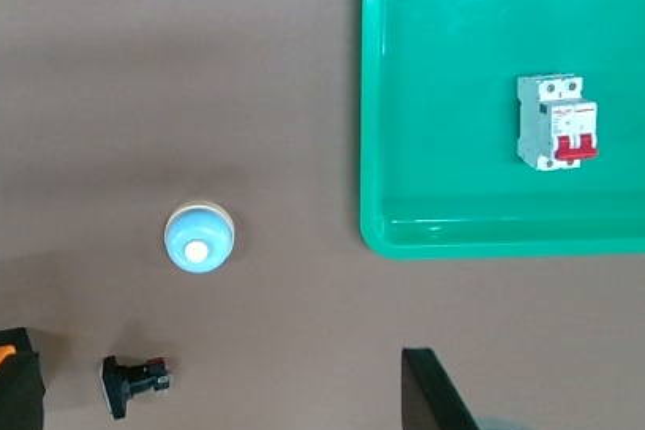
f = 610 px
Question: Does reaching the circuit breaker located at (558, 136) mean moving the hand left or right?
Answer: Right.

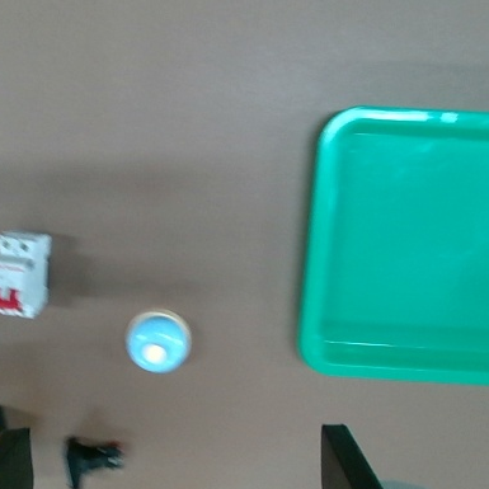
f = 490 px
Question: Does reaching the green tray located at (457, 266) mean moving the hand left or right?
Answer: Right.

